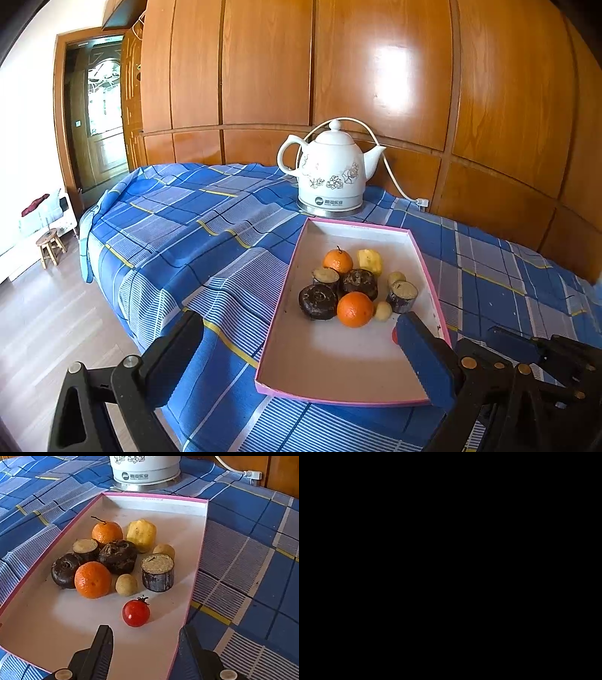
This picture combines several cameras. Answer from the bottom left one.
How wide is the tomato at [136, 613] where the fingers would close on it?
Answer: My estimate is 1.1 inches.
